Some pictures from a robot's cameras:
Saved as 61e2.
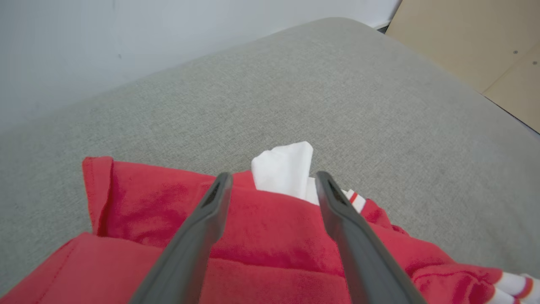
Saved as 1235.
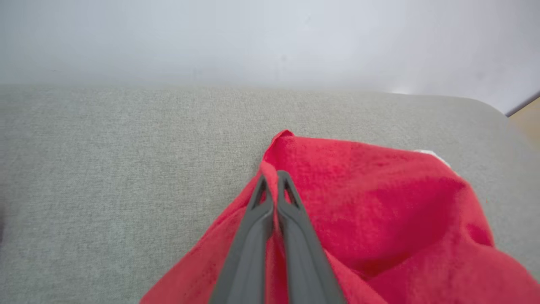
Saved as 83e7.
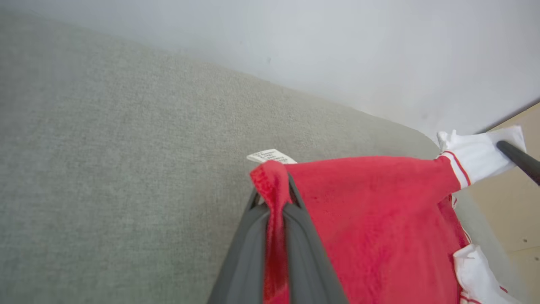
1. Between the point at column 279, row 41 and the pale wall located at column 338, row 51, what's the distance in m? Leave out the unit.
0.157
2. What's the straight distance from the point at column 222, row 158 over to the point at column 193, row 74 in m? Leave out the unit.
0.109
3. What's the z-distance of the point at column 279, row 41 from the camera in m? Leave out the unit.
0.479
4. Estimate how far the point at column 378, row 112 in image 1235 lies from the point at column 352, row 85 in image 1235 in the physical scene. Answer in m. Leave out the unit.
0.373
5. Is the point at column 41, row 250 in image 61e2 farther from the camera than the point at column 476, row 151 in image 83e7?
no
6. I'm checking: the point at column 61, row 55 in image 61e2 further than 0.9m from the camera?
no
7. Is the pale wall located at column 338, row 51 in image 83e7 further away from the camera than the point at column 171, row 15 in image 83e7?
yes
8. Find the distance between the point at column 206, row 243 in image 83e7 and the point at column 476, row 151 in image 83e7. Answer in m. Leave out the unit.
0.313
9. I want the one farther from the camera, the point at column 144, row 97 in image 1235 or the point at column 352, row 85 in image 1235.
point at column 352, row 85 in image 1235
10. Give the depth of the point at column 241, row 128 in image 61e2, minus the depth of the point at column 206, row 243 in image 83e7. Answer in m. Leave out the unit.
0.078
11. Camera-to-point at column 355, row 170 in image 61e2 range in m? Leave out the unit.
0.192
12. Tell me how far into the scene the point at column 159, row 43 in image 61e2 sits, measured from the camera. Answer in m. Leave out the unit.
0.444
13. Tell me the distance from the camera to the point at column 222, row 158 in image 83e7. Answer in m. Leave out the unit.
0.168
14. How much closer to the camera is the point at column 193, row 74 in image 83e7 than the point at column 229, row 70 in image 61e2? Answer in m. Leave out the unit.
0.051
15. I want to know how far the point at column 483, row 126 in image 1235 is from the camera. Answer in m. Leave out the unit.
0.349
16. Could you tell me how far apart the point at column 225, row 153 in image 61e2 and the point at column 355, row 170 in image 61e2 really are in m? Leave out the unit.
0.121
